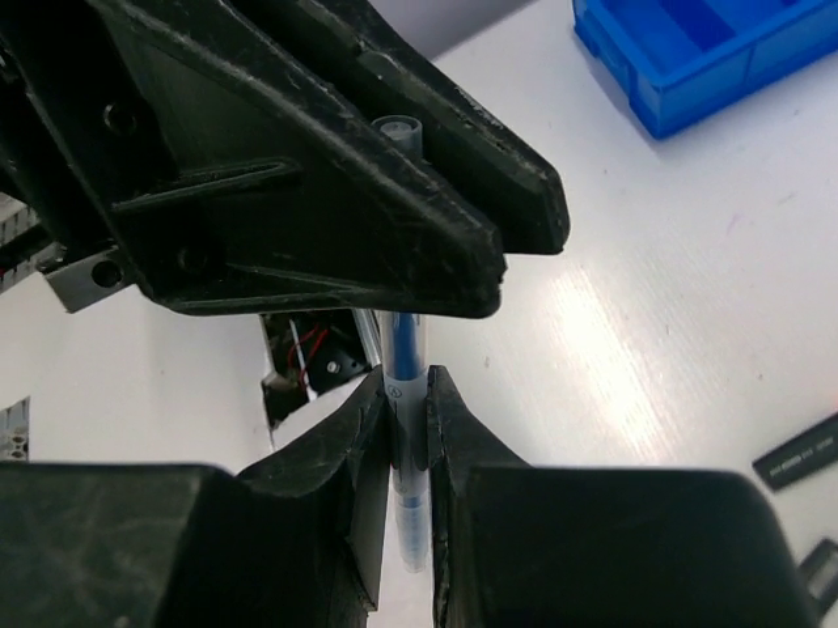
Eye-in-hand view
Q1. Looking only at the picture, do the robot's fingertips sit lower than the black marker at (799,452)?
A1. No.

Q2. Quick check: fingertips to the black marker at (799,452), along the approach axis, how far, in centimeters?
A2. 7.8 centimeters.

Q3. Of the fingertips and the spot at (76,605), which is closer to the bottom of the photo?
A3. The spot at (76,605) is closer to the bottom edge than the fingertips.

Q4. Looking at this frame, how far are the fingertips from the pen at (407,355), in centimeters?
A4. Close to 3.9 centimeters.

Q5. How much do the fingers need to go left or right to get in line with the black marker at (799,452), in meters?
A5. Maybe 0.271 meters right.

